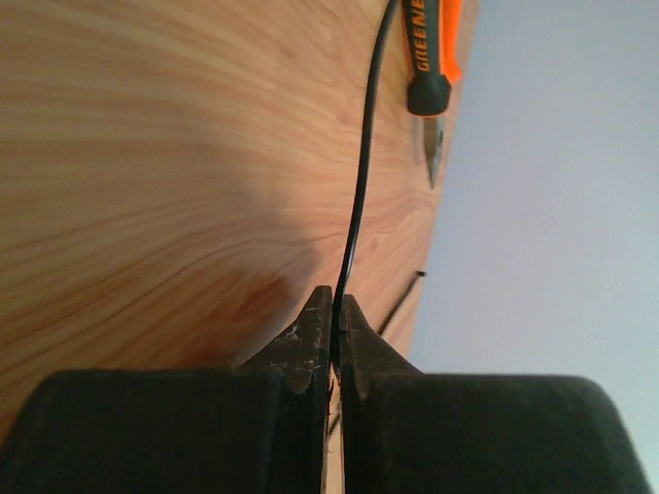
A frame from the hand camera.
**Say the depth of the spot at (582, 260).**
47.5 centimetres

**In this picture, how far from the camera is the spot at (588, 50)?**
44.4 centimetres

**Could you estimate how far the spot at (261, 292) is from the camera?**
11.9 centimetres

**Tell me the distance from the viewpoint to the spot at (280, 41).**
10.0 centimetres

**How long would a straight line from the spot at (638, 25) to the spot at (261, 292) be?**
52.8 centimetres

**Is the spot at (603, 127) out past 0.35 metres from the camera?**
yes

